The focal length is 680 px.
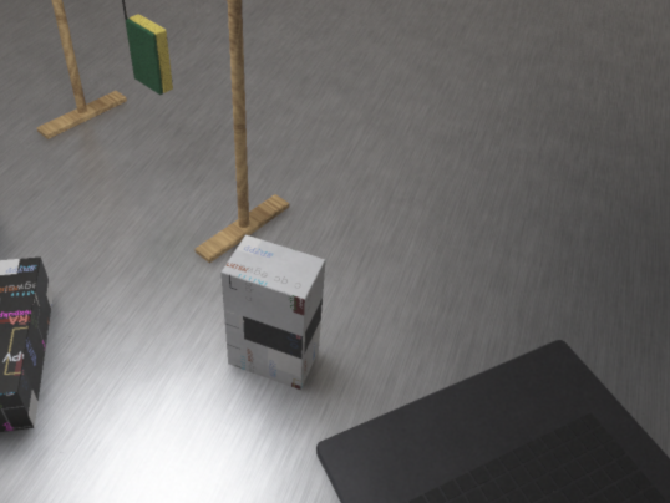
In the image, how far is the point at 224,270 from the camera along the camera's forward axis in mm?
708

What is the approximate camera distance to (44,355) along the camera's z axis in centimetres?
81.5

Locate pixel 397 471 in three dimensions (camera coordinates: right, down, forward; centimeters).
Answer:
(6.6, 23.1, 73.7)

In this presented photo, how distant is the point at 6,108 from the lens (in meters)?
1.155

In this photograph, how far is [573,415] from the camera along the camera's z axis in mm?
798

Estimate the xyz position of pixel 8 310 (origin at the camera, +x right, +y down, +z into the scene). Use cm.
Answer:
(-37.4, 6.8, 77.1)

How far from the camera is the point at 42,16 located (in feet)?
4.544

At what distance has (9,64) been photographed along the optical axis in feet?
4.111

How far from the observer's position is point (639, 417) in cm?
81.6

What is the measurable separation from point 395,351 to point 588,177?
493 mm

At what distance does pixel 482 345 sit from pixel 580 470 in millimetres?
183

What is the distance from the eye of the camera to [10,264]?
81.9 centimetres

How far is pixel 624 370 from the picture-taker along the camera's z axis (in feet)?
2.822

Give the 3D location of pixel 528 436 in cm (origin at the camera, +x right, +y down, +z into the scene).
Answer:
(21.4, 20.4, 77.6)
